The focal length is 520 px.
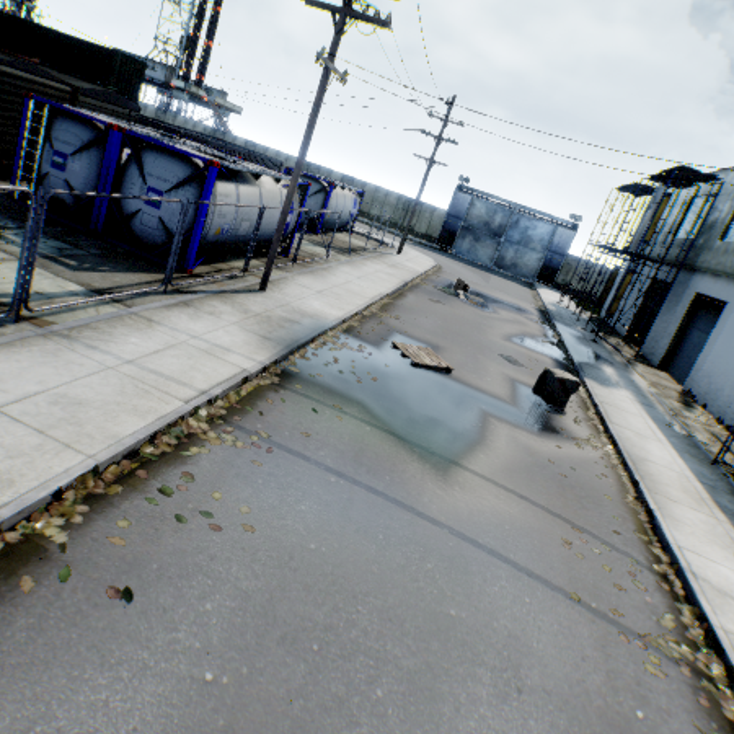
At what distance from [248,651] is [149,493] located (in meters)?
2.21

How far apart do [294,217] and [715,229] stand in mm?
19458

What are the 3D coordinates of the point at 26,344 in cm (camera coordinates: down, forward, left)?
(-36, 770, 503)

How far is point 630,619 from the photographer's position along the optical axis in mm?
7109

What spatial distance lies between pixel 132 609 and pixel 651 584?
23.2 ft

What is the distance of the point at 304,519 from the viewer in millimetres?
6646

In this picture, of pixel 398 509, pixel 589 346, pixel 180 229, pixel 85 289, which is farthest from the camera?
pixel 589 346

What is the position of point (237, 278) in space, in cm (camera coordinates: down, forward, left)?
(-264, 1490, 376)

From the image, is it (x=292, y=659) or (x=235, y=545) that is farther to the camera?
(x=235, y=545)

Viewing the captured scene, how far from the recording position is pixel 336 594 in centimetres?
575

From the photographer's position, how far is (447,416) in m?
11.2

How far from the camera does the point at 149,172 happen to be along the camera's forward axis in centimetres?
1317

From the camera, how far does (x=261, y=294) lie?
14.2 m

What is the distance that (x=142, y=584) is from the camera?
503 centimetres

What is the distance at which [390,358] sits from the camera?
13582 mm

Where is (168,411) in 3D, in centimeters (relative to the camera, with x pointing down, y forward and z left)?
(59, 739, 277)

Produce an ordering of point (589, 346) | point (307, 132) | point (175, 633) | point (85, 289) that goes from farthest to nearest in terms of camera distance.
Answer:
point (589, 346) → point (307, 132) → point (85, 289) → point (175, 633)

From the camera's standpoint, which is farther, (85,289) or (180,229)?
(180,229)

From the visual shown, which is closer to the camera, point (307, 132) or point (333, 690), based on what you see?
point (333, 690)

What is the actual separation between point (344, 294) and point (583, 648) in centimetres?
1300

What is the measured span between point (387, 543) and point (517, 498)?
320 centimetres

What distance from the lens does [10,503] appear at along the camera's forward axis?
5.07 metres

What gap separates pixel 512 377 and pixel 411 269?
13.9 metres
